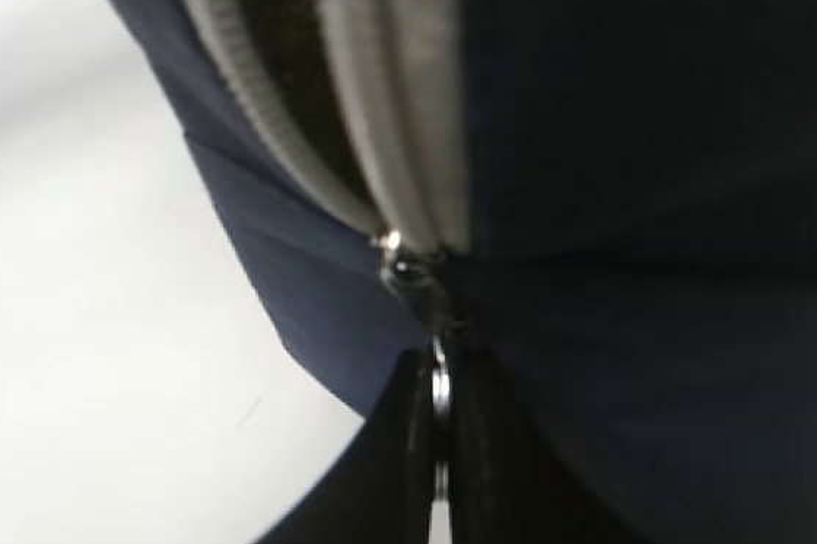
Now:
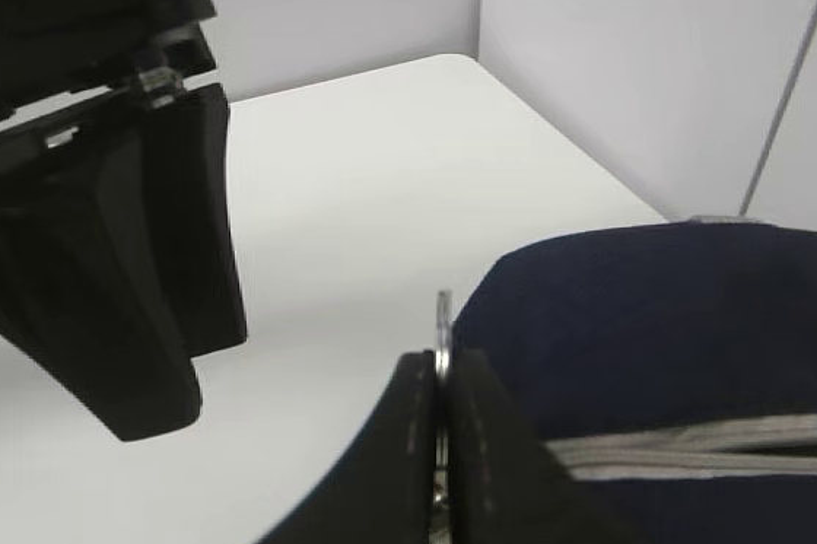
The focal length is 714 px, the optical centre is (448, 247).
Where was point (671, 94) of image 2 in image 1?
out of view
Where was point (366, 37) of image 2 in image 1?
out of view
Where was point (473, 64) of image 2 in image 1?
out of view
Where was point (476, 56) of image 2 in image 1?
out of view
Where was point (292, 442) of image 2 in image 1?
[117, 181]
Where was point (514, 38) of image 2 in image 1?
out of view
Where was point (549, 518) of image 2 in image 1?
on the gripper
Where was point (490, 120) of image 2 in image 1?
out of view
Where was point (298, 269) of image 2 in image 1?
[58, 37]
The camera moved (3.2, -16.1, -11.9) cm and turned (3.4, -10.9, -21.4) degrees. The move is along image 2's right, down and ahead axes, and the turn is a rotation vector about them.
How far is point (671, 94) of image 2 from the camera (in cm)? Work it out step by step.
Match in image 1: out of view, so can't triangulate
Depth by eye ~ 55.3 cm
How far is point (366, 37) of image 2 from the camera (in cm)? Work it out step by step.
Match in image 1: out of view, so can't triangulate
Depth by eye ~ 75.6 cm
